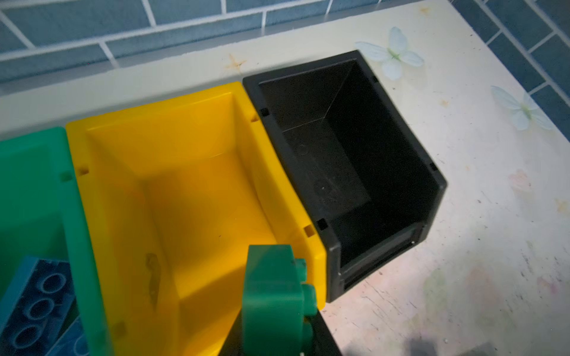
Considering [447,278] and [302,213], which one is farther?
[447,278]

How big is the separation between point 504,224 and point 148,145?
417 mm

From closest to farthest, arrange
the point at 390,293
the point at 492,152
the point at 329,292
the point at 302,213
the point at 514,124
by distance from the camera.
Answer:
the point at 302,213
the point at 329,292
the point at 390,293
the point at 492,152
the point at 514,124

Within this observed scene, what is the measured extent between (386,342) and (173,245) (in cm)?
22.3

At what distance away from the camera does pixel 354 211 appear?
227 millimetres

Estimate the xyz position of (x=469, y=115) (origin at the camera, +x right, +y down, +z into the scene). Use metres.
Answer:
(0.296, -0.114, 0.308)

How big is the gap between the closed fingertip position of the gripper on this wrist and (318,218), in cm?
6.1

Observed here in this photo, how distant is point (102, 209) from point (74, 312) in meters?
0.110

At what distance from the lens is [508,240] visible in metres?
0.254

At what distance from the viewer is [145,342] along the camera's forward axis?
109 millimetres

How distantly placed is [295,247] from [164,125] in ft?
0.429

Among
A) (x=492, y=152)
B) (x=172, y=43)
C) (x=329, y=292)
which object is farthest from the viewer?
(x=492, y=152)

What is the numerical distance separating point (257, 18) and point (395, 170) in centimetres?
28.9

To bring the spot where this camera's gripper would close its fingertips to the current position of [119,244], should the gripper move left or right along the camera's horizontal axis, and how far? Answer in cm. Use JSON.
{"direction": "left", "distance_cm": 9.3}

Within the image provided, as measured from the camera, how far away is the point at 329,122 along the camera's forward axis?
25.5 centimetres

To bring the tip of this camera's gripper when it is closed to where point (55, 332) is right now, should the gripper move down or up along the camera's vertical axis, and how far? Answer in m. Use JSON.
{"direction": "down", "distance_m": 0.045}

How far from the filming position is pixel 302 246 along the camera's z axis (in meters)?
0.138

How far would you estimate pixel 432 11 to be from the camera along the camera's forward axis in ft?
1.218

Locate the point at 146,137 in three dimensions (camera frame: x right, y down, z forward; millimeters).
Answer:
(-99, -40, 151)

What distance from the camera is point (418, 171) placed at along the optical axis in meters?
0.172

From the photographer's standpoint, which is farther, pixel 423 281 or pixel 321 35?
pixel 321 35

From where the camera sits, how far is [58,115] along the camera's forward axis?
0.209 m

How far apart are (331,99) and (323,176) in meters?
0.083

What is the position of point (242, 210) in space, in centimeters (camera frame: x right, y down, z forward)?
(-3.6, 1.6, 20.3)

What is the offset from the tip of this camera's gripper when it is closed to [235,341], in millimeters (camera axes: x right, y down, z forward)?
(-14, -4, -25)

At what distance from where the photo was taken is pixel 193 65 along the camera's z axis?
25.4 cm

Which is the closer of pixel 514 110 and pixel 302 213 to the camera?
pixel 302 213
